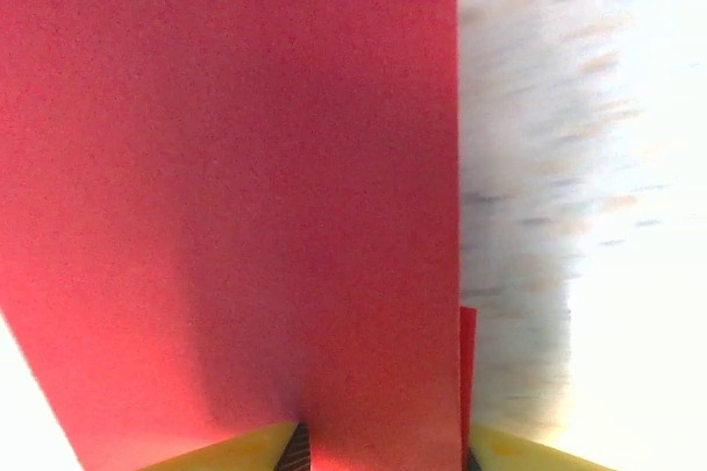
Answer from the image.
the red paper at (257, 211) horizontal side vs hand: left
